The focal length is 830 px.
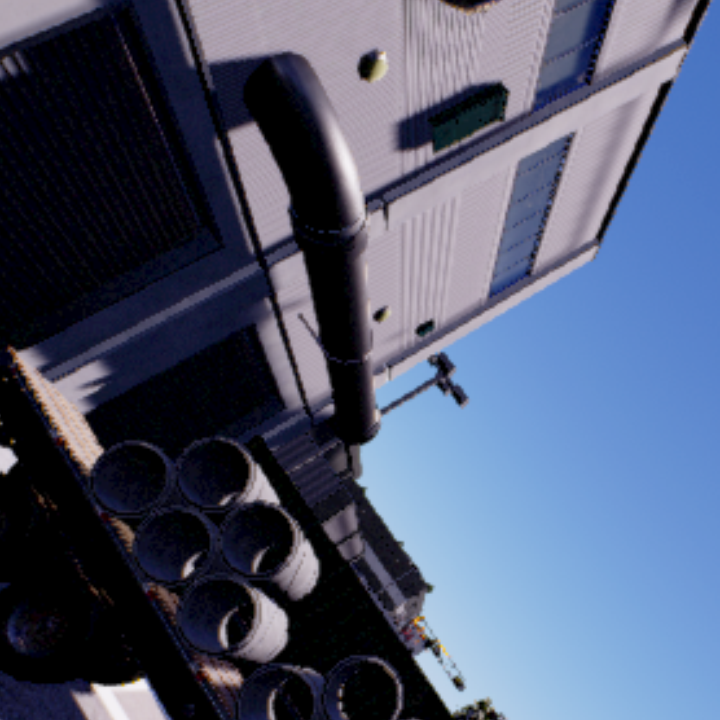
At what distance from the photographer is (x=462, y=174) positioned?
54.3ft

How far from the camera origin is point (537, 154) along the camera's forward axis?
1836cm

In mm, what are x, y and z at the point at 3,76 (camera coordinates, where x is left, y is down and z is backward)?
(3658, -2960, -10371)

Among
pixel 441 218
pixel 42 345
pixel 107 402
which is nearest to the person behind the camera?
pixel 42 345

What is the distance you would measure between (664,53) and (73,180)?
11854mm

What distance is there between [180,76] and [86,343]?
17.5 feet

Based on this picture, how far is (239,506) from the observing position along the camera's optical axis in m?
9.31

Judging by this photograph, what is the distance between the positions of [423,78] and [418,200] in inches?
118

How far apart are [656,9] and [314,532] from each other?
472 inches

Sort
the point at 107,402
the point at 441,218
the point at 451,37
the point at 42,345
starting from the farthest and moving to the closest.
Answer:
the point at 441,218 → the point at 107,402 → the point at 42,345 → the point at 451,37

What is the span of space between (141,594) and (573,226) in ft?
55.6

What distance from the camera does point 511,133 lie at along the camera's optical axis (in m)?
16.5

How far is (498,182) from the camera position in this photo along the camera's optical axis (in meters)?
18.2

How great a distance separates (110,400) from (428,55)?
856cm

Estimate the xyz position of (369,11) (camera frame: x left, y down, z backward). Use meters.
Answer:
(-0.29, -4.58, -11.96)

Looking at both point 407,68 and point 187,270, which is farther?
point 187,270

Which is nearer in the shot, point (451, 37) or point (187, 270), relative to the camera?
point (451, 37)

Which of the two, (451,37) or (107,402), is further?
(107,402)

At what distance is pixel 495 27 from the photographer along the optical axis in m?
13.7

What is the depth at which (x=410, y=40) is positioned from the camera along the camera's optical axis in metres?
12.9

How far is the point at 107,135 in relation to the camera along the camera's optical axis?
1183 cm

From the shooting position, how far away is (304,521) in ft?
54.3

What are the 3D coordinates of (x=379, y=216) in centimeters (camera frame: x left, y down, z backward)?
(-55, -258, -1612)
